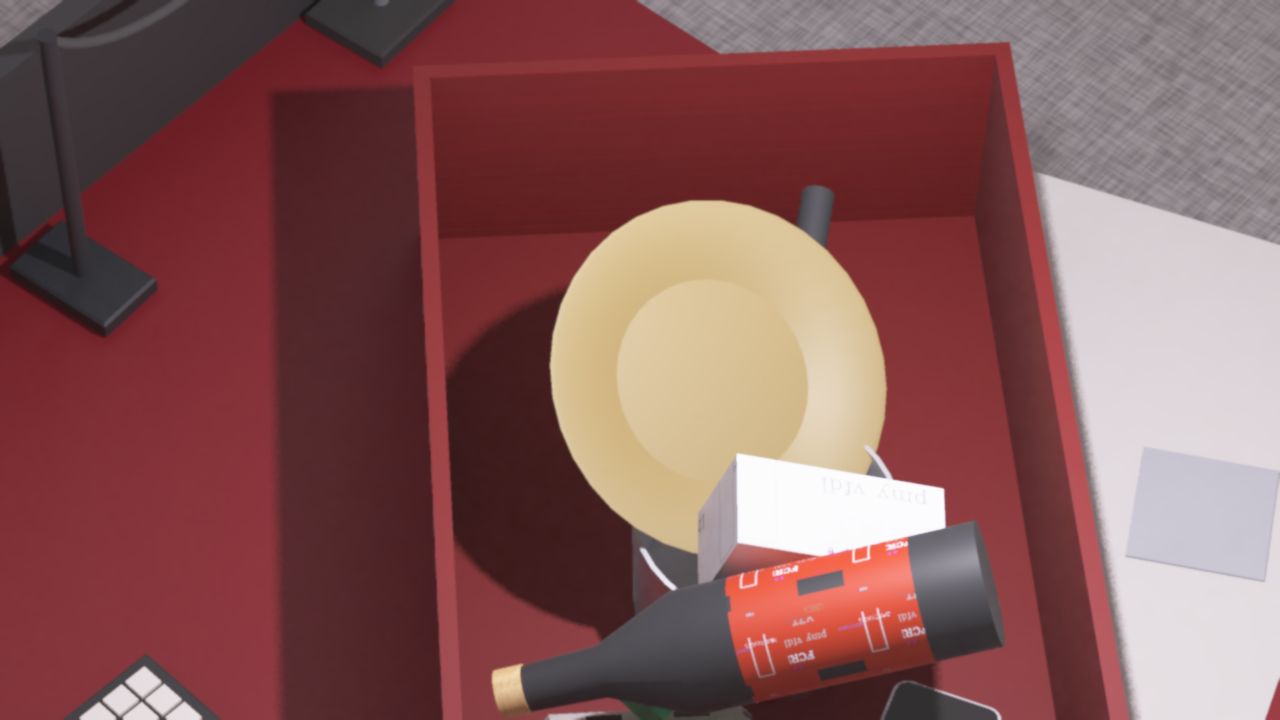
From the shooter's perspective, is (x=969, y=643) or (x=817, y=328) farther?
(x=817, y=328)

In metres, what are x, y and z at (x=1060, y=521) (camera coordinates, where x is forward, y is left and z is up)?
(2.402, -0.262, -0.101)

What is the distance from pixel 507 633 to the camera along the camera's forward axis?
2.49 metres

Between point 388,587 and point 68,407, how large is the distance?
0.26m

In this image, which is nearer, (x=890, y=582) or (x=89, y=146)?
(x=890, y=582)

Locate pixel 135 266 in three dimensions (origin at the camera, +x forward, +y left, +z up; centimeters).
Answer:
(265.8, 34.7, 6.4)

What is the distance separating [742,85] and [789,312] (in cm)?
19.2

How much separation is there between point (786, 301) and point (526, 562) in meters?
0.24

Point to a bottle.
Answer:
(782,630)

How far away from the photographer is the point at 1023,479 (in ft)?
8.34

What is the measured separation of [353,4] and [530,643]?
1.860 ft

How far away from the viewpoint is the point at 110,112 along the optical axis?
2689mm

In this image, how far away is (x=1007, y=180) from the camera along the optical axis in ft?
8.38

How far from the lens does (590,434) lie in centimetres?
240.4

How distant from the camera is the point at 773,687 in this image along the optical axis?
226.1 centimetres

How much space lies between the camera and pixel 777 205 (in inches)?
105.81

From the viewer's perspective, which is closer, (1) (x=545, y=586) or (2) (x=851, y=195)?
(1) (x=545, y=586)

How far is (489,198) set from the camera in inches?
104.72
